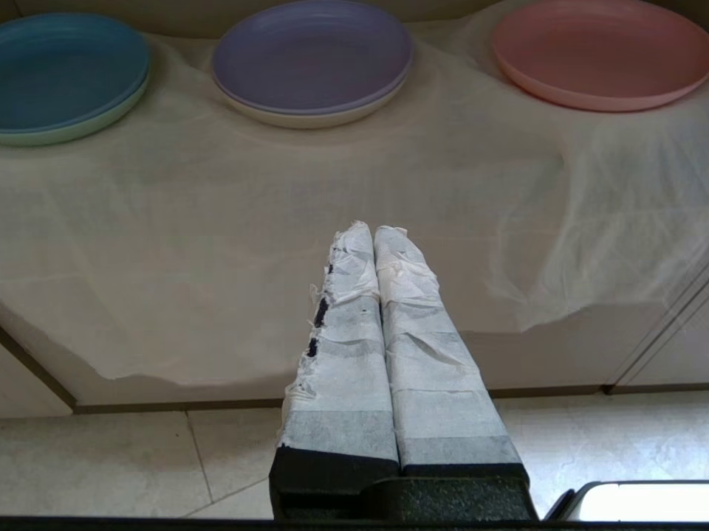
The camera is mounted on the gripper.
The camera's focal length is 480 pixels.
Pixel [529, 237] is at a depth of 0.438 m.
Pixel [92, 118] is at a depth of 0.439 m.
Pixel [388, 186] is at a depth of 0.425 m.
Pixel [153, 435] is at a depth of 0.755 m.
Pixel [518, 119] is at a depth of 0.454 m.
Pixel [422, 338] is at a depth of 0.093 m.
